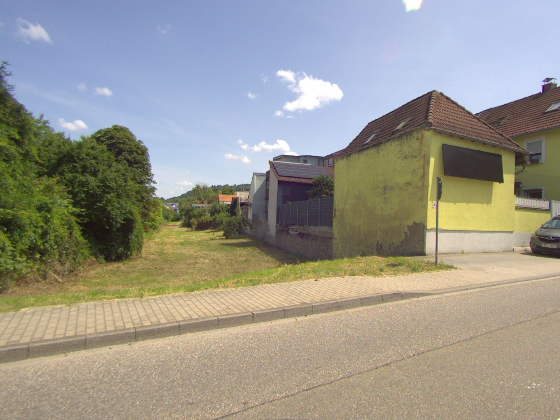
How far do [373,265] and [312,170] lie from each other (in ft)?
101

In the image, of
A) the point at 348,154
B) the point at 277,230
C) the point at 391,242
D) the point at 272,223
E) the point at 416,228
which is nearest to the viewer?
the point at 416,228

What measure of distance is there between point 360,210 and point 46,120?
22.7 meters

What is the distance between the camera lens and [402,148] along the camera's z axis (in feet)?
45.1

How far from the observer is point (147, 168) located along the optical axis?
3710 cm

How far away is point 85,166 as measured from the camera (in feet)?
67.5

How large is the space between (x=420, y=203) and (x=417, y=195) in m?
0.35

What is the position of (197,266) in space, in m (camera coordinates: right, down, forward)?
(-5.29, 3.46, 22.26)

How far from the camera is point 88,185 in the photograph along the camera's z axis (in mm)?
20124

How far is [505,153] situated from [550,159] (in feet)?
21.6

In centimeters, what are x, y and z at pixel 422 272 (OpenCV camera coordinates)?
(349, 146, 831)

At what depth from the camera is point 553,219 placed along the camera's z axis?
14.8 metres

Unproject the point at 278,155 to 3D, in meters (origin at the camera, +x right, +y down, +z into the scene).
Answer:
(-0.17, -7.44, 49.25)

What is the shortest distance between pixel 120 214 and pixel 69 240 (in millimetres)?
7331

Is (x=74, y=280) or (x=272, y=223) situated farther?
(x=272, y=223)

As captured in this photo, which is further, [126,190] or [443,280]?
[126,190]

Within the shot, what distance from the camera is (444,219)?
500 inches

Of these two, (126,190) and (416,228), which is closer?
(416,228)

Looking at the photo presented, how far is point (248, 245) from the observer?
1339 inches

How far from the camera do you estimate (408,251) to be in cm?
1299

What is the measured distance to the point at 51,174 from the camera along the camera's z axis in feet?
65.8

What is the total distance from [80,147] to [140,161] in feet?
51.9

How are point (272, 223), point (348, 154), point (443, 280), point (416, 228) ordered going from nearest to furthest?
point (443, 280), point (416, 228), point (348, 154), point (272, 223)
